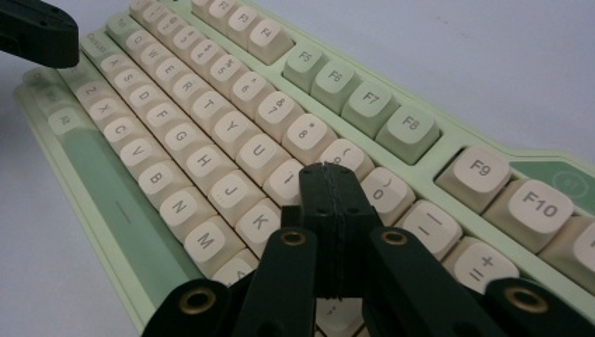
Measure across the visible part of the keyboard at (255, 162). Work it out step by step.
Real size ≈ 22.0 cm
Edge pixels: (54, 167), (571, 156)
Size in pixels = √((571 - 54)² + (167 - 156)²) = 517 px
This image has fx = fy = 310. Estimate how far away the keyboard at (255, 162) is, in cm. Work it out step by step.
Depth = focal length · real size / size in pixels = 310 · 22.0 / 517 = 13.2 cm
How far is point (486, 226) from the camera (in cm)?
10.0
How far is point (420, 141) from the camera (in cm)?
11.1
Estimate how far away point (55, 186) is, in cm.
17.1
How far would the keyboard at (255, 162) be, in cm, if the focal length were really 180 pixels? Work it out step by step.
Depth = focal length · real size / size in pixels = 180 · 22.0 / 517 = 7.7 cm
